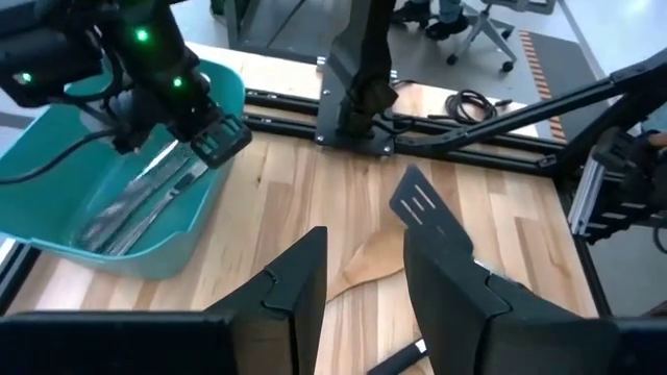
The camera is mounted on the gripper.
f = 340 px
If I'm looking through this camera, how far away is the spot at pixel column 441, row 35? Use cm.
249.3

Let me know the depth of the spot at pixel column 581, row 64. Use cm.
261.4

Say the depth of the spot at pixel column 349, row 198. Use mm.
521

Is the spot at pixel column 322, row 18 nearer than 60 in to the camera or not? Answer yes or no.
No

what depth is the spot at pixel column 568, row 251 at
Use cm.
51.4

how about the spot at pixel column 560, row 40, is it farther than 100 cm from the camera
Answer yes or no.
Yes

